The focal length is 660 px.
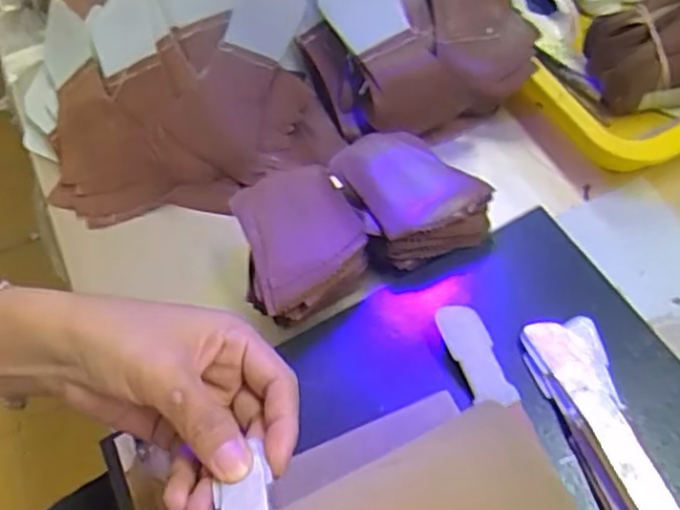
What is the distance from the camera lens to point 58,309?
1.002 ft

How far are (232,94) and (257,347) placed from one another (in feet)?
0.816

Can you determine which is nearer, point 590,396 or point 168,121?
point 590,396

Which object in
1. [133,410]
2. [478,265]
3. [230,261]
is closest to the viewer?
[133,410]

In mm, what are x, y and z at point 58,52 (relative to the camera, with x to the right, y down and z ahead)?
(-222, -161, 537)

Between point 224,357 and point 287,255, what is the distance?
0.094 m

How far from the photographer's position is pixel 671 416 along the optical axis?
343 mm

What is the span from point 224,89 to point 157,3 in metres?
0.080

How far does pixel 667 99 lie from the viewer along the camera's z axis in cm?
47.4

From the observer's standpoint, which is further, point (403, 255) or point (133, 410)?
point (403, 255)

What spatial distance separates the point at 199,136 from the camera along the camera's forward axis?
48.9cm

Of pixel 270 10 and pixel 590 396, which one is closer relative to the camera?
pixel 590 396

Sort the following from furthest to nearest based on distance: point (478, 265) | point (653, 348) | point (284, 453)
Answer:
point (478, 265)
point (653, 348)
point (284, 453)

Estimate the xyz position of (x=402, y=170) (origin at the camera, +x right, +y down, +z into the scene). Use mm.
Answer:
(39, -53, 414)

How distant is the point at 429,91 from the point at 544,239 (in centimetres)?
14.1

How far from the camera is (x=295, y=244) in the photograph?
1.271 feet

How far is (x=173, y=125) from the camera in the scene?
1.617 feet

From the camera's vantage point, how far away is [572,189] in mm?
461

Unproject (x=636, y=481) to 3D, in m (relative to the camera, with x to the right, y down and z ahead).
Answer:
(0.145, 0.111, 0.315)

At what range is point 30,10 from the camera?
64.2 cm

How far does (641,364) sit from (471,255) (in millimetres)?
118

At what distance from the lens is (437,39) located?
48.7 cm

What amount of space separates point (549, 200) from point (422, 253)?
0.120 metres
